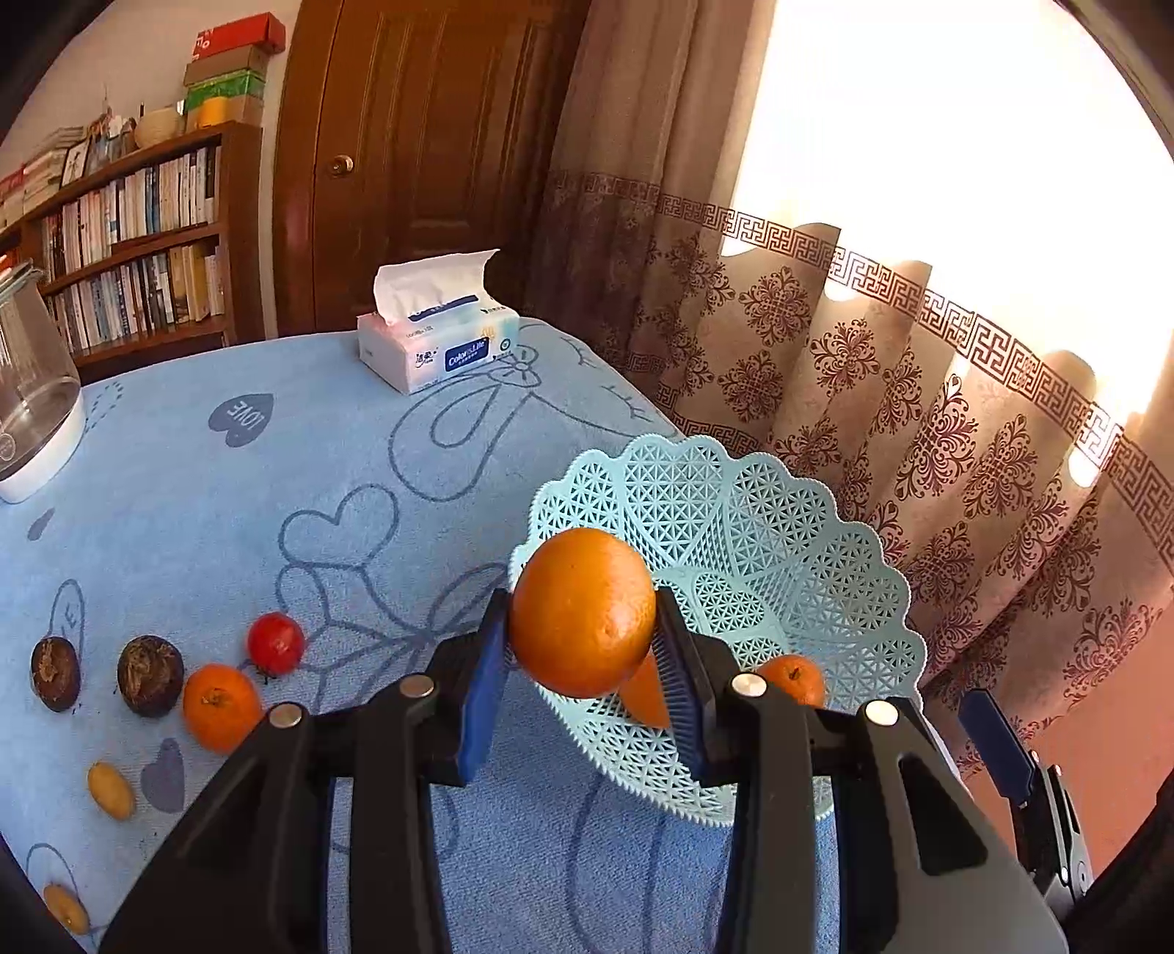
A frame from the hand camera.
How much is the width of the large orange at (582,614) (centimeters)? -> 3.7 cm
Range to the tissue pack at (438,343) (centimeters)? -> 34.3 cm
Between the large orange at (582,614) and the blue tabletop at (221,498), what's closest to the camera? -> the large orange
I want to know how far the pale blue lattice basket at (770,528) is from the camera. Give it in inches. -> 10.5 in
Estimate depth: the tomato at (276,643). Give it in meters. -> 0.156 m
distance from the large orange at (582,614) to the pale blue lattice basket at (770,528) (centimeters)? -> 20.6 cm
